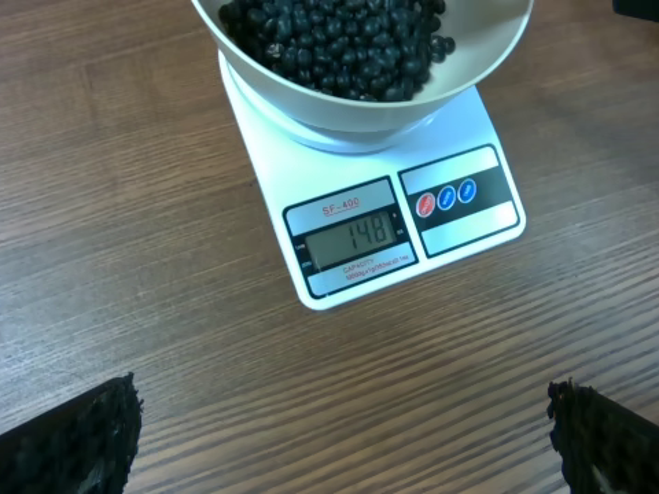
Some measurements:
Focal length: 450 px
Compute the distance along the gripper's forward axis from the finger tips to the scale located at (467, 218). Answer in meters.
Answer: About 0.18 m.
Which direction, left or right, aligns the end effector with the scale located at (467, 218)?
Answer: Right.
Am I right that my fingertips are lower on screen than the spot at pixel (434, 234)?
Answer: Yes.
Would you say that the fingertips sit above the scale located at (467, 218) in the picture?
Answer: No.
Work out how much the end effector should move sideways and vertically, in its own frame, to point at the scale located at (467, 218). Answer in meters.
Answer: Right: 0.07 m, then down: 0.03 m.
